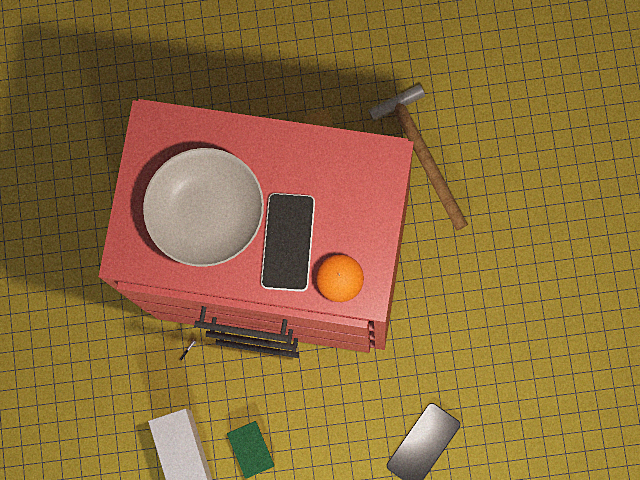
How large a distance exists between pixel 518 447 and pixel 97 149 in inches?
38.53

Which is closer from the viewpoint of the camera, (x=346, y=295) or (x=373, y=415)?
(x=346, y=295)

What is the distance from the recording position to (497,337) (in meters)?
2.515

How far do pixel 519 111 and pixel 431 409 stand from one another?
59.4 cm

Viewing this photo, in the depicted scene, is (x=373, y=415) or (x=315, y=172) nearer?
(x=315, y=172)

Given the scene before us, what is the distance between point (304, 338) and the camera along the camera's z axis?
2.433m

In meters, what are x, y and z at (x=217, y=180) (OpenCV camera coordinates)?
(-0.162, -0.094, 2.136)

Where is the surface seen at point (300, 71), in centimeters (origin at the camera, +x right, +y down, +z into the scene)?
(-3.8, -32.7, 262.4)

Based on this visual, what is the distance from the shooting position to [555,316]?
251.7 centimetres

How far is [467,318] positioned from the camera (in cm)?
252.3

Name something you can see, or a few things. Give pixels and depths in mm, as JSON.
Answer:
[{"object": "bowl", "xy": [203, 207], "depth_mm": 2130}]

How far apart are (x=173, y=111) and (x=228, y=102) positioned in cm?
46.2

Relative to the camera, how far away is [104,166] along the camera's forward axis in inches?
102.67

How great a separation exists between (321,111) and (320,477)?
0.684 metres

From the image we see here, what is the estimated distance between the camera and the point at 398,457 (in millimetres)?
2475

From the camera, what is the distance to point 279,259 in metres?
2.105

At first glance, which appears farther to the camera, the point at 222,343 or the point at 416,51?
the point at 416,51

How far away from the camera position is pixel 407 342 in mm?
2520
